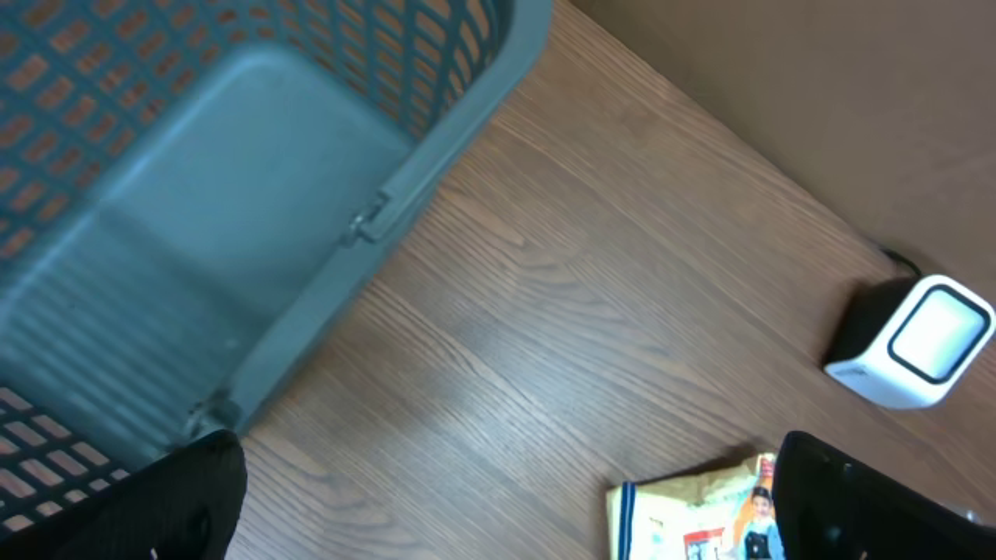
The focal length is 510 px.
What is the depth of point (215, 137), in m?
0.45
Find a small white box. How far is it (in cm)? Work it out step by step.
Location: (914, 332)
Edges: (868, 398), (948, 278)
Size in the image = √((948 − 868)² + (398 − 278)²) = 144 px
Real size ≈ 14.0 cm
Distance from the camera = focal length × real size / size in the image = 510 × 14.0 / 144 = 49.6 cm
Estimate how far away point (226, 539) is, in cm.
9.1
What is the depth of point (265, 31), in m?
0.45
